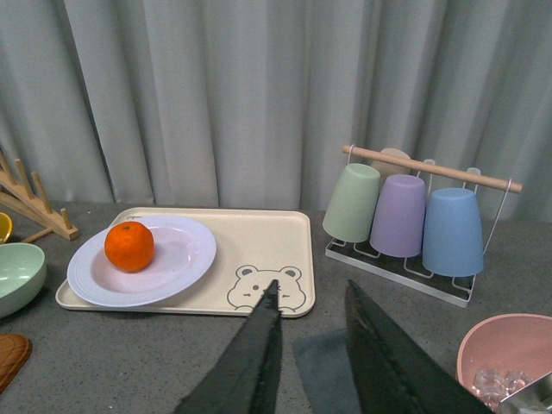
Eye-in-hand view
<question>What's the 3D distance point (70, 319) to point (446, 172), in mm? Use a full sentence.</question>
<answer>A straight line from point (70, 319) to point (446, 172) would be 569 mm long.</answer>
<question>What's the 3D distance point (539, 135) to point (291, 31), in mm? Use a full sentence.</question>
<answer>A straight line from point (539, 135) to point (291, 31) would be 482 mm long.</answer>
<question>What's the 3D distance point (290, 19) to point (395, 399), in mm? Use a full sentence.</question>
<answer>A straight line from point (290, 19) to point (395, 399) would be 599 mm long.</answer>
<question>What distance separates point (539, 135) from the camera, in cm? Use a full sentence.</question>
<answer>The z-distance from the camera to point (539, 135) is 61.7 cm.</answer>
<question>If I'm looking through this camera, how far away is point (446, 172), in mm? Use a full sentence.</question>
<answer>Measured from the camera, point (446, 172) is 493 mm away.</answer>
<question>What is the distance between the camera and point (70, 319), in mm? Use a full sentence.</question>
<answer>Looking through the camera, point (70, 319) is about 470 mm away.</answer>
